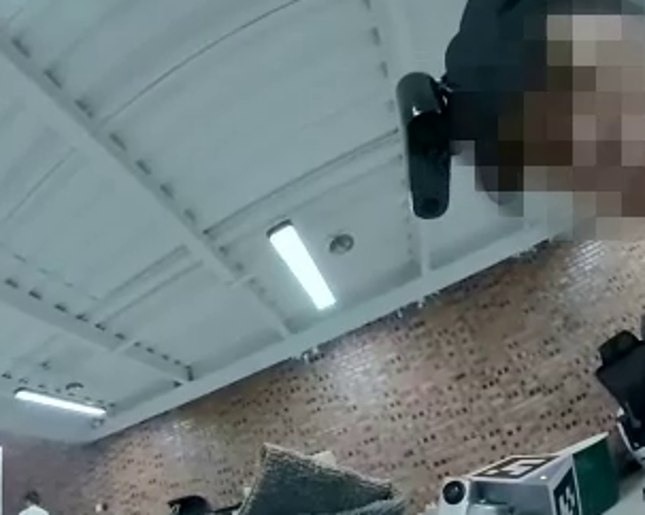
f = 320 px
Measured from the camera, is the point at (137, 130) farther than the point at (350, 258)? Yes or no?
no

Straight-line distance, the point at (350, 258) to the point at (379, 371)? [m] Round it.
1.3 m

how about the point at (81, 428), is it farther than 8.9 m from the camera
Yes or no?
no

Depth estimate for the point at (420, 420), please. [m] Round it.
3.1 m

